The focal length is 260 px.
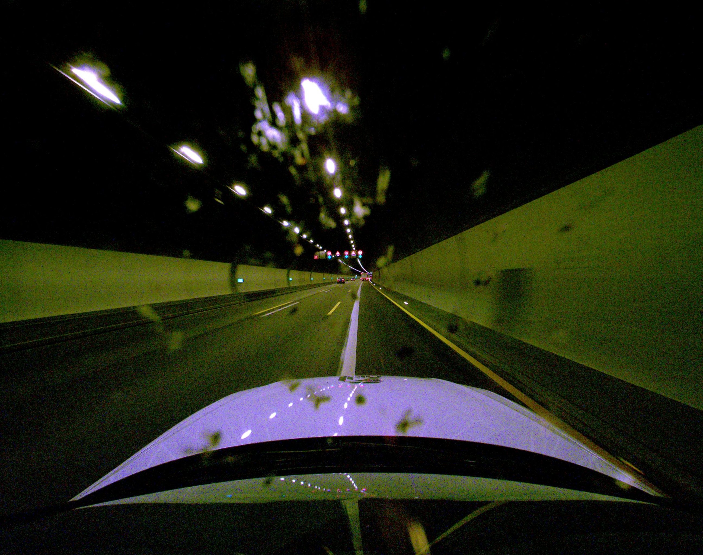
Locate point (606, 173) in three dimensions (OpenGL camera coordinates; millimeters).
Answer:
(3639, 1479, -3830)

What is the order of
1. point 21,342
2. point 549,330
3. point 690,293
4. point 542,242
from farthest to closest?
point 21,342 → point 542,242 → point 549,330 → point 690,293

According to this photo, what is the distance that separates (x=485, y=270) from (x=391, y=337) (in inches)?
144

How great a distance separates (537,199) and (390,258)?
25039 mm

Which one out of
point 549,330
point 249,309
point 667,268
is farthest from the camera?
point 249,309

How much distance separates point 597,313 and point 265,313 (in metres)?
10.3

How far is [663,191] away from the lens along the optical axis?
3.19 m

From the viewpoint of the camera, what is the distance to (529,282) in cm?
576

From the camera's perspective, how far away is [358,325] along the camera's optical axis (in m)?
8.27

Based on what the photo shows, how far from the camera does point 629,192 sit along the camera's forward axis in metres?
3.56

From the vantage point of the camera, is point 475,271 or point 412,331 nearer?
point 412,331

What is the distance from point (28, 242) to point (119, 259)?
12.9 feet

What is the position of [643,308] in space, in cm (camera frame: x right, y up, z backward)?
(374, -42, -342)

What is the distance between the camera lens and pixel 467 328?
7140 millimetres

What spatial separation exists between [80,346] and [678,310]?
34.1ft

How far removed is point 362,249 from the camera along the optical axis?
50905mm

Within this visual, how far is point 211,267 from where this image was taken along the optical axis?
22.9 m

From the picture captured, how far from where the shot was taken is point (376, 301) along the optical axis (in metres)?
16.5

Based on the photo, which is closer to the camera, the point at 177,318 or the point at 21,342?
the point at 21,342

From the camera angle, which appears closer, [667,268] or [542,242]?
[667,268]

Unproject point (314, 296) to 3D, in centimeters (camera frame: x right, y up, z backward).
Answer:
(-353, -167, -2202)

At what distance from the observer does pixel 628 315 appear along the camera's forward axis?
359cm

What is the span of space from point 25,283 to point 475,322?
16688 mm
